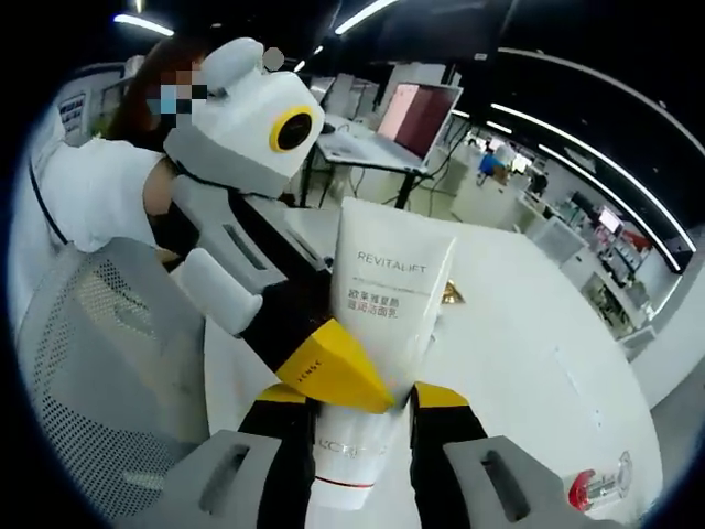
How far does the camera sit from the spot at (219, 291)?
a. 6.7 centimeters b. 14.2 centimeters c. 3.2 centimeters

a. 6.7 centimeters

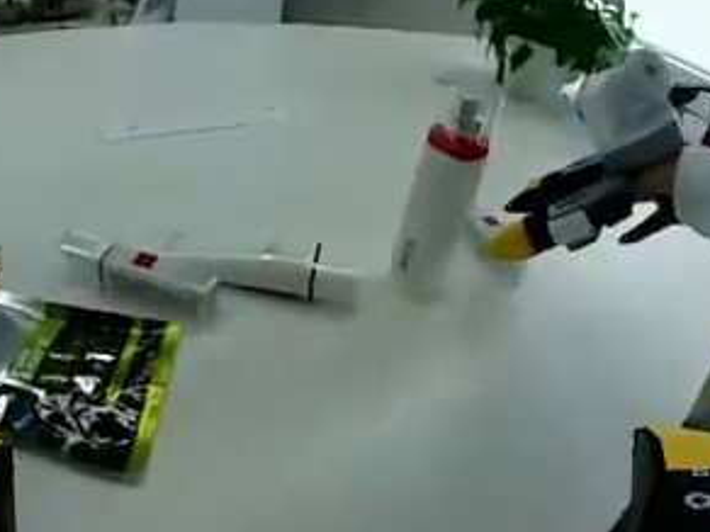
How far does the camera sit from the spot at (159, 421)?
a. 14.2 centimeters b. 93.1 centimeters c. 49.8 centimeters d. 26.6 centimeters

d. 26.6 centimeters

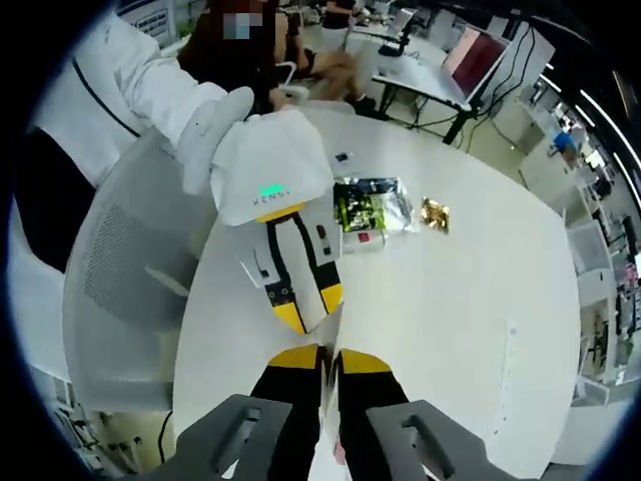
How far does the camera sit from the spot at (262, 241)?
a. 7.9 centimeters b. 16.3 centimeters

b. 16.3 centimeters

